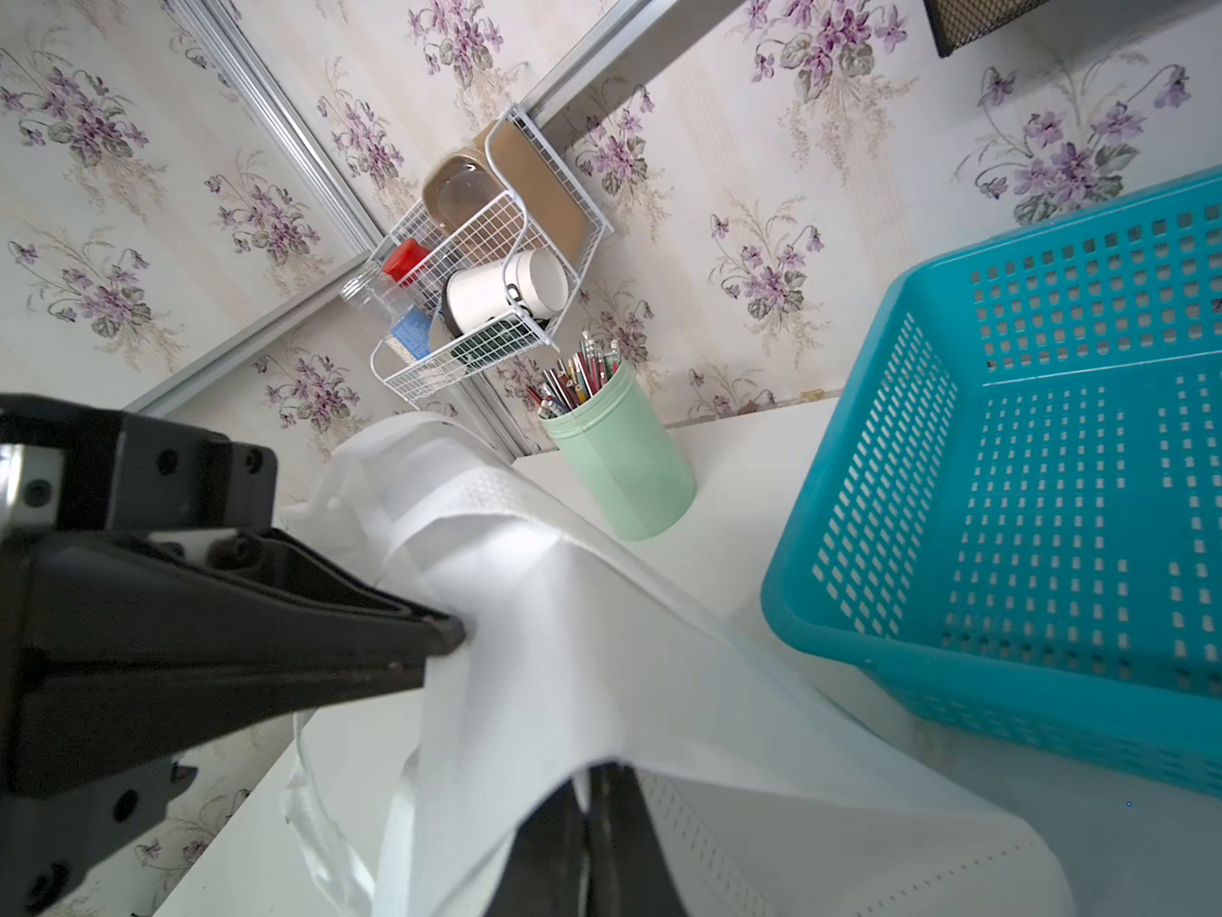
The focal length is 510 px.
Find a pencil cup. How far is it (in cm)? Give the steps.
Position in the image: (612, 441)
Edges: (589, 399), (672, 523)
Size in the image = √((672 - 589)² + (523 - 399)²) = 149 px
True size ≈ 15.1 cm
Depth = focal length × true size / size in the image = 510 × 15.1 / 149 = 51.7 cm
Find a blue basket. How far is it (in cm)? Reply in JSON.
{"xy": [1040, 549], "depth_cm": 30.6}
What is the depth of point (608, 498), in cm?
52.3
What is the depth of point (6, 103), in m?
0.56
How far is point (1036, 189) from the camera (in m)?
0.40
